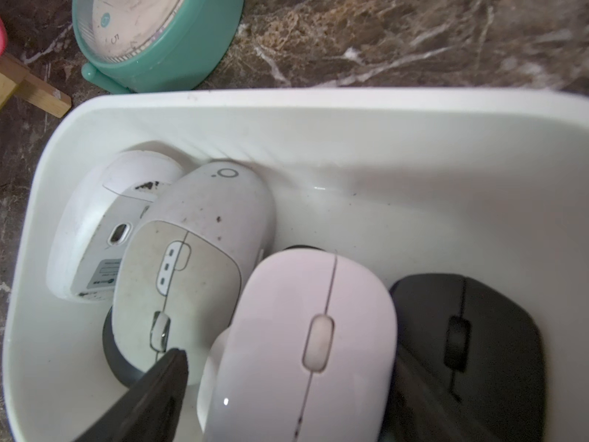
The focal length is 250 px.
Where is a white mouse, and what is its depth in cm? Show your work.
Pixel: (304, 370)
Opposite edges: (227, 339), (391, 369)
Size in pixels = sqrt((391 - 227)**2 + (369 - 339)**2) = 167 px
Physical size ~ 5.5 cm
Distance = focal length * physical size / size in pixels = 250 * 5.5 / 167 = 8.2 cm
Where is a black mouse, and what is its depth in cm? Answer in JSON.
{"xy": [472, 336], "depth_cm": 9.0}
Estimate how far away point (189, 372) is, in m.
0.11
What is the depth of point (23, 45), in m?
0.28
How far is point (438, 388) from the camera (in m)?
0.07
